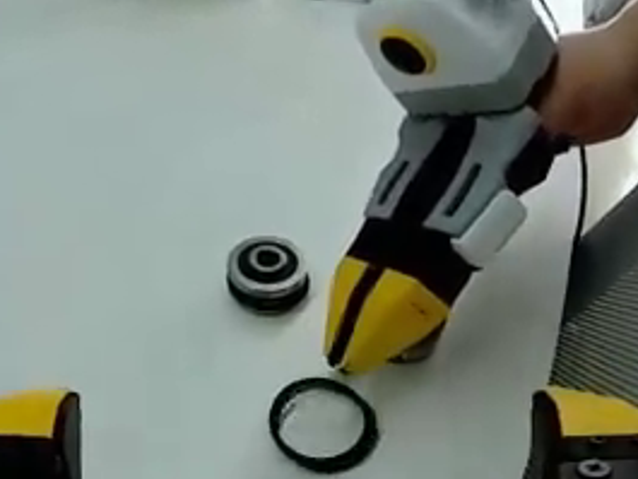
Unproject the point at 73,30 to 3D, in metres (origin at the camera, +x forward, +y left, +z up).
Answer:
(0.578, 0.329, 0.266)

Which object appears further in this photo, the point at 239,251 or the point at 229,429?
the point at 239,251

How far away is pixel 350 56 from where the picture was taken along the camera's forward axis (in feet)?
1.780

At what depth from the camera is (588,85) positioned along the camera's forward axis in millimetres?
210

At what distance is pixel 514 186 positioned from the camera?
198 millimetres

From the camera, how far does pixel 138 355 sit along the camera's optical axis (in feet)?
0.773

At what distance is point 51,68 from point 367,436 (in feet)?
1.608

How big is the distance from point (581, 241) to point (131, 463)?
0.313 meters

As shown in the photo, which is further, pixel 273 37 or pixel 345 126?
pixel 273 37

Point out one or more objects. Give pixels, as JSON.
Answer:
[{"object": "rings", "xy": [321, 424]}]

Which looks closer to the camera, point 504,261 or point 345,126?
point 504,261

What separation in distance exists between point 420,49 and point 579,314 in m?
0.212

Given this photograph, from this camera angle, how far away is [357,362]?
20.7cm

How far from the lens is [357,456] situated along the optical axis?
206mm

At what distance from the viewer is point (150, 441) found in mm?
202

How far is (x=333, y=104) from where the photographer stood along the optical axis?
0.450 metres

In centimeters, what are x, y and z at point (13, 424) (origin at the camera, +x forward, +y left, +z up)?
(8.8, 6.3, -4.1)

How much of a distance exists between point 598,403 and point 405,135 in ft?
0.607
